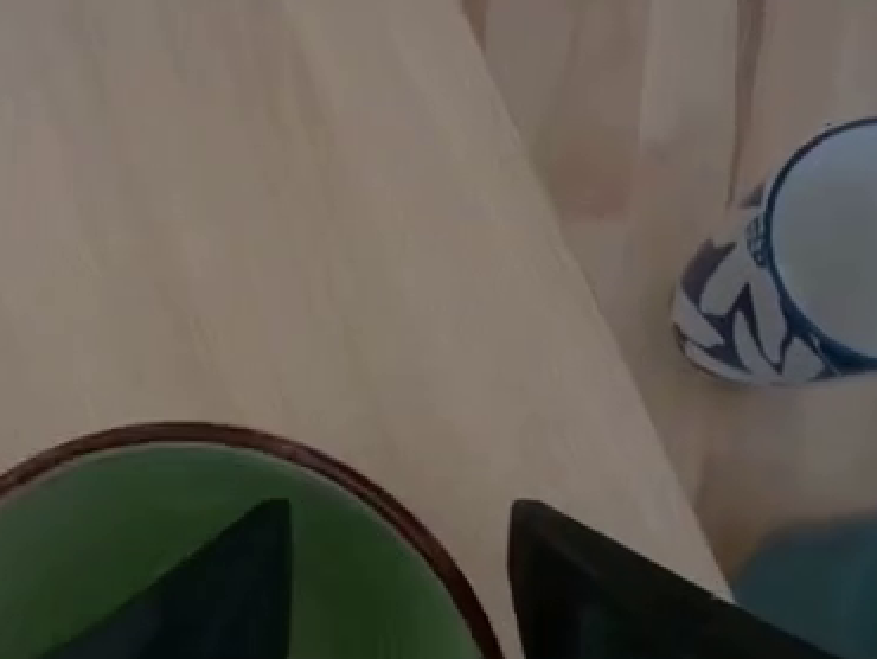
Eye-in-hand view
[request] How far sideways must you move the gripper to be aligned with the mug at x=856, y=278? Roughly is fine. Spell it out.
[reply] Right sixteen centimetres.
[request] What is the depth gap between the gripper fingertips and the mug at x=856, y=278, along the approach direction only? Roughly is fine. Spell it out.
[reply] Fifteen centimetres.
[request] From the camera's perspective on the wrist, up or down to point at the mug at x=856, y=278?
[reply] Up.
